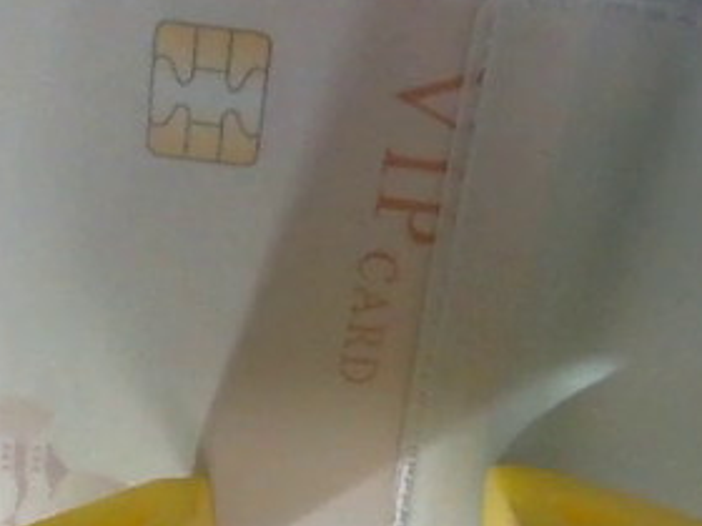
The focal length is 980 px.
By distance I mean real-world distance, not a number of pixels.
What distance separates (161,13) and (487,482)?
51 millimetres

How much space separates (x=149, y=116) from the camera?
78 millimetres

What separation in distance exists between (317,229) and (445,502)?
32 millimetres

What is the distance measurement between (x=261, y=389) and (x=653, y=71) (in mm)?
44

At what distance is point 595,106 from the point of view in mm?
78

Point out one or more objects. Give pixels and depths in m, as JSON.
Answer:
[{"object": "credit card", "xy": [33, 299], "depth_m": 0.086}]

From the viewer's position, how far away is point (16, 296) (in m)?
0.086

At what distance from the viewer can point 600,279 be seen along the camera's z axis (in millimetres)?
86

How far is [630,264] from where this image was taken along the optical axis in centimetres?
8.5

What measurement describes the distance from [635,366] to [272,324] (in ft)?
0.108

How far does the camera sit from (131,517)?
0.084 metres

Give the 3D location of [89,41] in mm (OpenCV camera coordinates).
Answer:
(-20, -17, 75)

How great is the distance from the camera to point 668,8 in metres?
0.075

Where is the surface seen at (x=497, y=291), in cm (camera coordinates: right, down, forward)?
(1.3, 0.2, 8.6)

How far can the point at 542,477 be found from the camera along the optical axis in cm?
9.0
